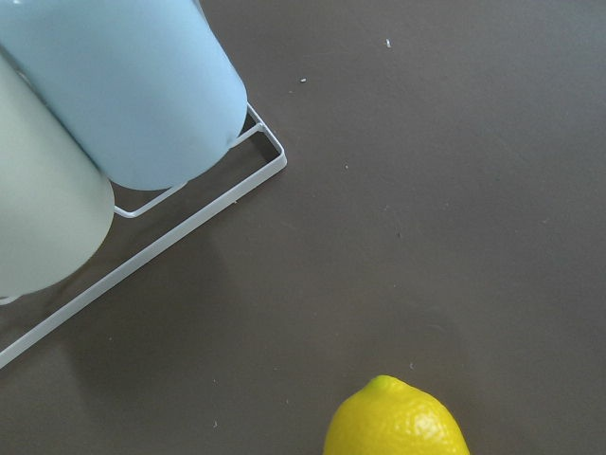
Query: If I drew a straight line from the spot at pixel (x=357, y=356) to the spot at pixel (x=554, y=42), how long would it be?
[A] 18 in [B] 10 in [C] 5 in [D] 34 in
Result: [B] 10 in
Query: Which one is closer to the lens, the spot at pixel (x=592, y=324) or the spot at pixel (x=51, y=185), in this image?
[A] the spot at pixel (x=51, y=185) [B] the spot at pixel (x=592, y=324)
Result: [A] the spot at pixel (x=51, y=185)
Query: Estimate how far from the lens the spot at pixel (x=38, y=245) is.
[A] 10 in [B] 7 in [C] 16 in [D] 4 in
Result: [B] 7 in
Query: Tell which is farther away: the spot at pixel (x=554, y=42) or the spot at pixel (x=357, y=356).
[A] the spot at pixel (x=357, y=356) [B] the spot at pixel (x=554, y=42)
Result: [B] the spot at pixel (x=554, y=42)
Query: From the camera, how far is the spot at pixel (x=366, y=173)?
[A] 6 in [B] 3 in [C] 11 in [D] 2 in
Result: [C] 11 in
